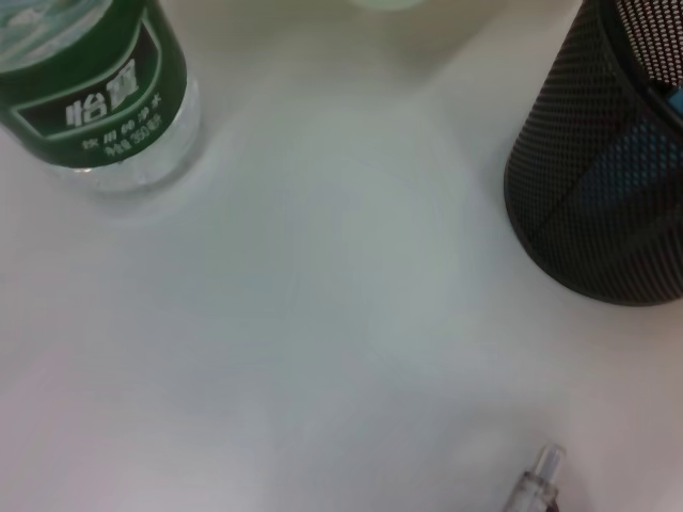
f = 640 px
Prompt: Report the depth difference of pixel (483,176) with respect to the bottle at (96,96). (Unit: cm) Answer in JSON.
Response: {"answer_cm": 5.4}

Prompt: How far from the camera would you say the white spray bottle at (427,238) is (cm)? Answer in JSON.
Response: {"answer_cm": null}

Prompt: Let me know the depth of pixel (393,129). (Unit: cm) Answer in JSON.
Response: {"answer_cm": 23.0}

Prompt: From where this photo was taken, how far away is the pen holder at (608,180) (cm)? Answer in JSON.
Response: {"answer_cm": 14.7}

